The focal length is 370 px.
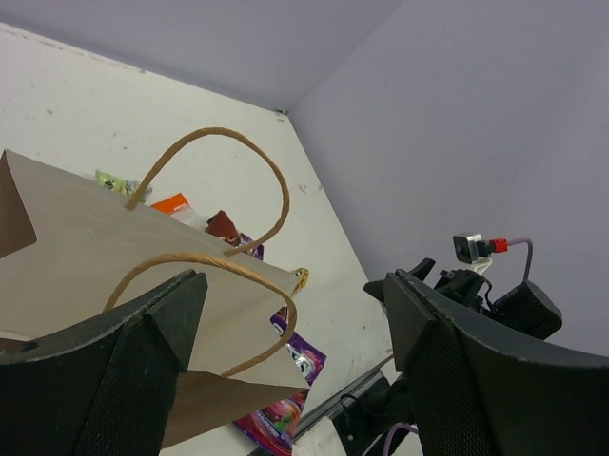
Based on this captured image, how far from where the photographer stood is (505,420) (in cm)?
7.1

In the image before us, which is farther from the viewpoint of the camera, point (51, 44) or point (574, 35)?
point (574, 35)

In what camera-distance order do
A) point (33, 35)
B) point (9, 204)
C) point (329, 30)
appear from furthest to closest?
point (329, 30), point (33, 35), point (9, 204)

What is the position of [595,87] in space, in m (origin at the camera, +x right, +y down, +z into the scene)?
(0.547, -0.275, 0.704)

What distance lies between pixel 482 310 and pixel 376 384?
12.54 inches

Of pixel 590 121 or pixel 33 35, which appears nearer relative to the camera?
pixel 33 35

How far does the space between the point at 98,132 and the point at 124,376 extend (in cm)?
58.3

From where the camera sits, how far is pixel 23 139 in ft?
1.58

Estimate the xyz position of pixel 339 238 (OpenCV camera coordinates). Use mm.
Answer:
(72, 20, 938)

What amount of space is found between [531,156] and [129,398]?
2.850 feet

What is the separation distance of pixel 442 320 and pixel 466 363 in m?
0.02

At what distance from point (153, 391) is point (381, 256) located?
0.89 meters

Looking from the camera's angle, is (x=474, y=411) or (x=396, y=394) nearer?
(x=474, y=411)

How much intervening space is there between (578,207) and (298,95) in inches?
29.24

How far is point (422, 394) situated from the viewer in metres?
0.11

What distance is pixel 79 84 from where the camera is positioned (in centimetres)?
59.2

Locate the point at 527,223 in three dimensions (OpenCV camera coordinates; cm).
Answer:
(46.2, -1.6, 78.2)

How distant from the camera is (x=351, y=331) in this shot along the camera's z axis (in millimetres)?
784

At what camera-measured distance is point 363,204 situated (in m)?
1.00

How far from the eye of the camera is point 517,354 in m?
0.07

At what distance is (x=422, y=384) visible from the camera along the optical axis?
4.48 inches

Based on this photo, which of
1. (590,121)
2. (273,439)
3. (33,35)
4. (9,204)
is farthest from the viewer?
(590,121)

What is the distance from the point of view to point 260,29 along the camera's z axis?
79.3 cm
